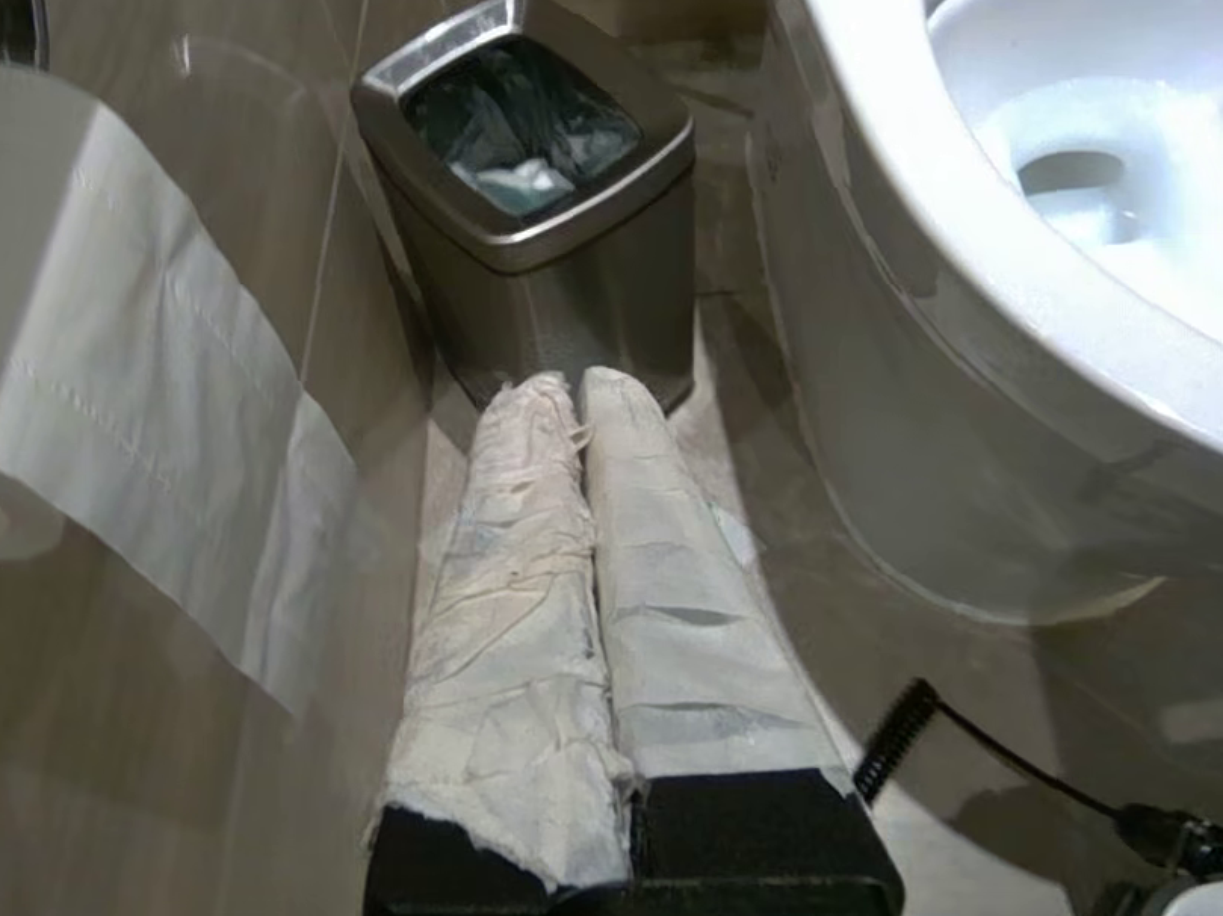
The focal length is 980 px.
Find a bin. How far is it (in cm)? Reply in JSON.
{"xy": [526, 133], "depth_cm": 80.1}
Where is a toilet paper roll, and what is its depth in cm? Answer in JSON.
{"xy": [35, 348], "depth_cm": 21.2}
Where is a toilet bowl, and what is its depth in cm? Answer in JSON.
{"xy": [1098, 129], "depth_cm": 62.3}
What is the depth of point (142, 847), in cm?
41.1
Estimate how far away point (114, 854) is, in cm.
39.1
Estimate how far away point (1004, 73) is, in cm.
60.0
